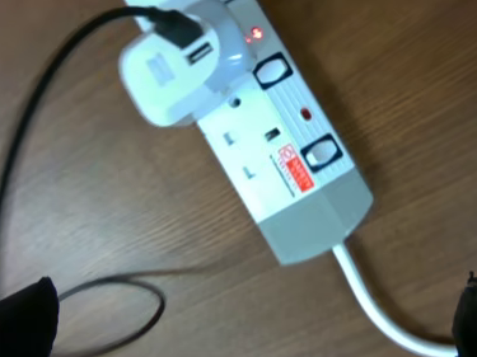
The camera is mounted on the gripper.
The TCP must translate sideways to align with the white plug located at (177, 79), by 1.6 in to the left.
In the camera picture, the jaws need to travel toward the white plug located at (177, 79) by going up.
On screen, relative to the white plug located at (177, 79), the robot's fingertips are lower.
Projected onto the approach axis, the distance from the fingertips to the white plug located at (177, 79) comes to 5.2 in.
